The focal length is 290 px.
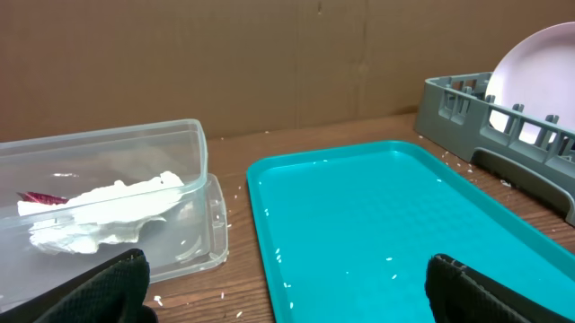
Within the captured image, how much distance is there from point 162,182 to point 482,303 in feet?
1.325

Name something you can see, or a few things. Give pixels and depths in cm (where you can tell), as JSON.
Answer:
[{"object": "red wrapper", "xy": [40, 197], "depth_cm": 35.9}, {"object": "teal tray", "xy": [386, 223], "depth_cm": 36.1}, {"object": "clear tub", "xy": [202, 170]}, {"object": "cardboard wall", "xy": [269, 54], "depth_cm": 55.6}, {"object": "white napkin", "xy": [99, 211], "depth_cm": 26.8}]

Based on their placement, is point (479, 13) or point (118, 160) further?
point (479, 13)

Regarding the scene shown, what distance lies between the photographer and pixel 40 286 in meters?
0.293

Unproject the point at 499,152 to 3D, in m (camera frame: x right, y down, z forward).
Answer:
(0.324, -0.014, 0.444)

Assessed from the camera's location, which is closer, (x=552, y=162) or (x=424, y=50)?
(x=552, y=162)

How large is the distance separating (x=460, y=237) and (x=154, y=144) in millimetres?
413

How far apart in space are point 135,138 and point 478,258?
17.47 inches

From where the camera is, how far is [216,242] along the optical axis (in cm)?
33.8

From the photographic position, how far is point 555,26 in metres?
0.441

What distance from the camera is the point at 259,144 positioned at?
573 mm

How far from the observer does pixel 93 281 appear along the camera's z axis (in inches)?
2.76

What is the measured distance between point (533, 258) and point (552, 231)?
70mm

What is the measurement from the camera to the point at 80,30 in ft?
1.531

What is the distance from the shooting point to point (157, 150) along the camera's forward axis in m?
0.416

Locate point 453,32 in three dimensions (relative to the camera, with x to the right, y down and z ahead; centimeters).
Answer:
(35.7, -28.1, 62.8)

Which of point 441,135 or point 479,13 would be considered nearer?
point 441,135

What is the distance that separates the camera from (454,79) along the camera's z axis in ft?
1.921
